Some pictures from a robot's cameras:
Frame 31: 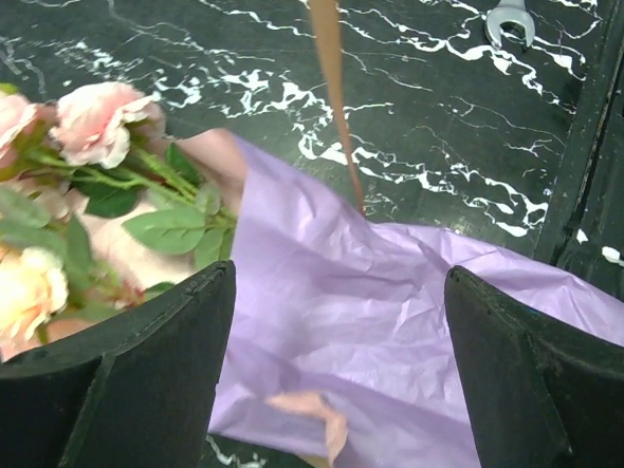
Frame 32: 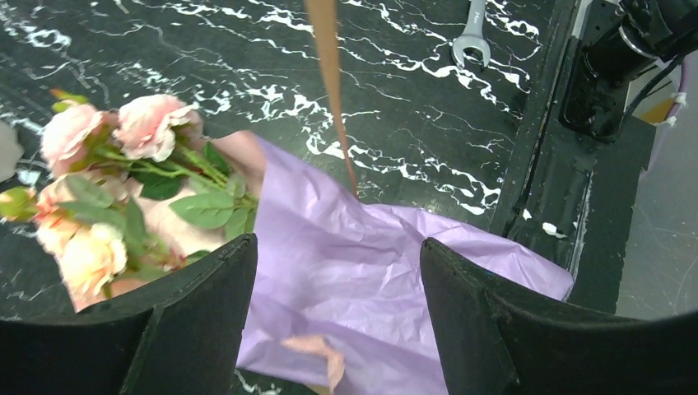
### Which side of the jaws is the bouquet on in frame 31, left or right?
left

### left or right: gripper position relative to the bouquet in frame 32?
right

